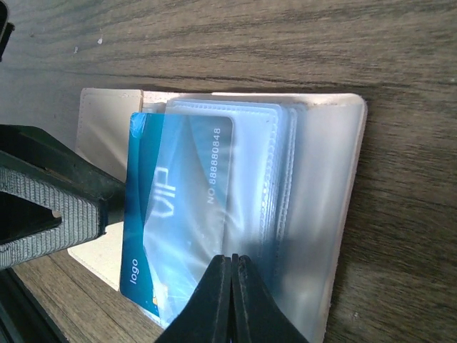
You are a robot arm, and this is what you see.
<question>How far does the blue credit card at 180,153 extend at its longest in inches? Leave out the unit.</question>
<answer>3.0</answer>
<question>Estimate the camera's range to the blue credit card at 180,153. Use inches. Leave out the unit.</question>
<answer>4.2</answer>
